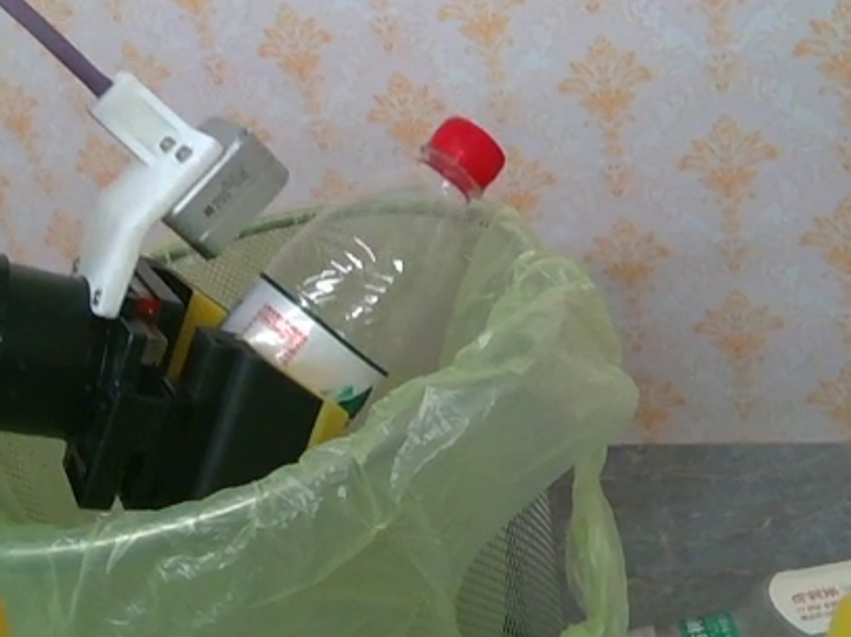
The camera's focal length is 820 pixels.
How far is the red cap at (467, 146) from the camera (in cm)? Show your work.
Physical size: about 3.2 cm
Edges: (441, 126), (500, 173)
Size in pixels = sqrt((500 - 441)^2 + (173 - 126)^2) = 75 px
Distance = focal length * physical size / size in pixels = 820 * 3.2 / 75 = 35.0 cm
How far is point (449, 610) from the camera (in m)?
0.251
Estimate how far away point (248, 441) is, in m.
0.276
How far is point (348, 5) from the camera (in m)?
0.565
